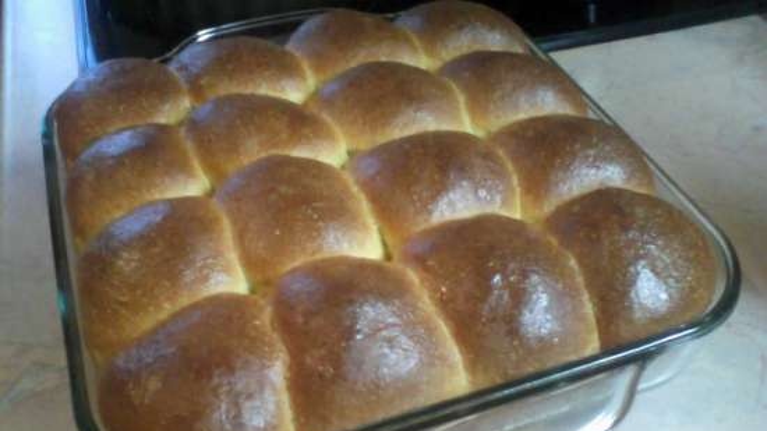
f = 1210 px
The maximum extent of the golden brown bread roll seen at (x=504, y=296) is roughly 6.3 cm.
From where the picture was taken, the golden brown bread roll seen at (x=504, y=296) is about 37.8 cm away.
